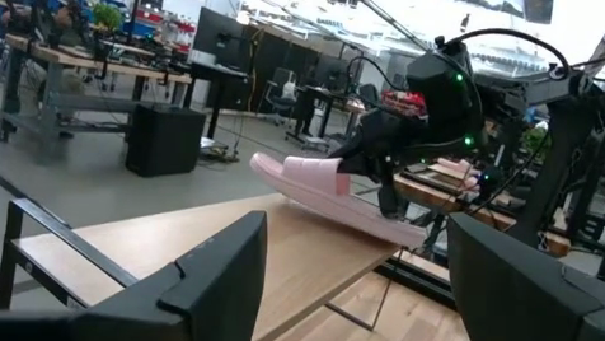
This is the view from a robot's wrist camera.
How far apart are pixel (x=319, y=117) and the shelf near (x=183, y=239) in real space, point to point, in centimetres? Number only. -> 481
Give me the depth of the shelf near (x=183, y=239). [centimetres] Number only. -> 41
how far apart pixel (x=205, y=73) and pixel (x=148, y=328)
[centimetres] Number only. -> 413
